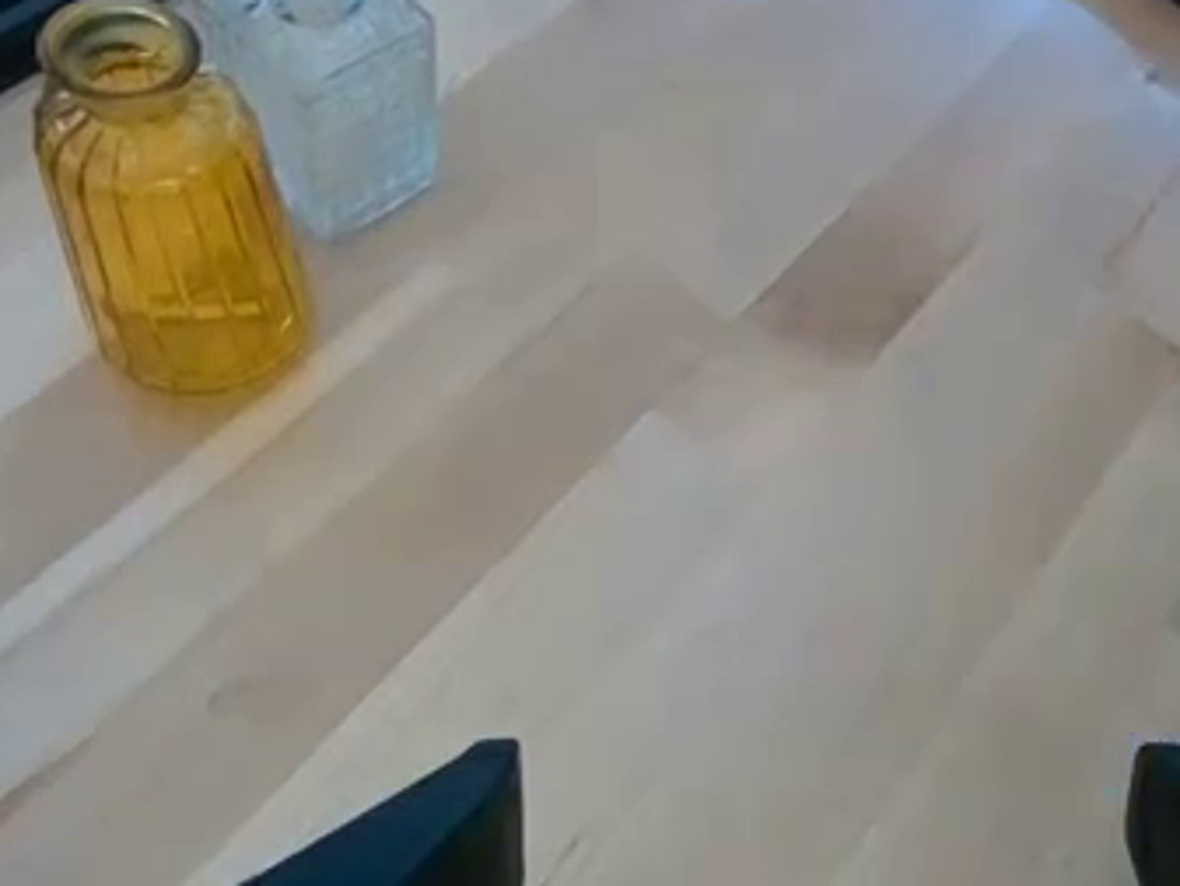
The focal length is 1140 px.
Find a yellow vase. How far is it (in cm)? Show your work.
Location: (145, 134)
Endpoints: (61, 224), (264, 160)
Apparent size = √((264 - 61)² + (224 - 160)²) = 213 px
Physical size ≈ 5.5 cm
Depth = focal length · physical size / apparent size = 1140 · 5.5 / 213 = 29.4 cm
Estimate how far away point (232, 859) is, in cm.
30.8
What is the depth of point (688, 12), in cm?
47.5
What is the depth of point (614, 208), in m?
0.425
